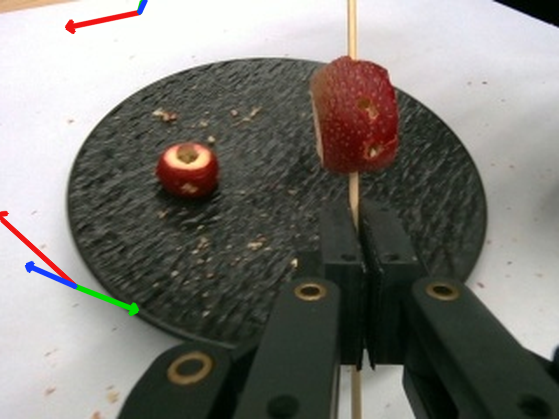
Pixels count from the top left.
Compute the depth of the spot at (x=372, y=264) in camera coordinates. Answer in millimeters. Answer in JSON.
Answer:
{"value_mm": 76}
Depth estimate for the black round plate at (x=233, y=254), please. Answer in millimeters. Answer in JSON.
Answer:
{"value_mm": 174}
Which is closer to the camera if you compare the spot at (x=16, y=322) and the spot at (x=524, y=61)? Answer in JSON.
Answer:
{"value": "spot at (x=16, y=322)"}
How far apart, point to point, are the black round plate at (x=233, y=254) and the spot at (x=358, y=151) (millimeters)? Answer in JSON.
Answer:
{"value_mm": 108}
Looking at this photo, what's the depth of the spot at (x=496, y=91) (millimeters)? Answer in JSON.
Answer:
{"value_mm": 300}
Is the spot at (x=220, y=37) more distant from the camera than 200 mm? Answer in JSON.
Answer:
{"value": true}
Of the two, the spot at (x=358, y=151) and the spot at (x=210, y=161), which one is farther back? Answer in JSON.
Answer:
{"value": "spot at (x=210, y=161)"}
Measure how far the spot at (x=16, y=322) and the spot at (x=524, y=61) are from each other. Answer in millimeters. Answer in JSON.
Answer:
{"value_mm": 425}
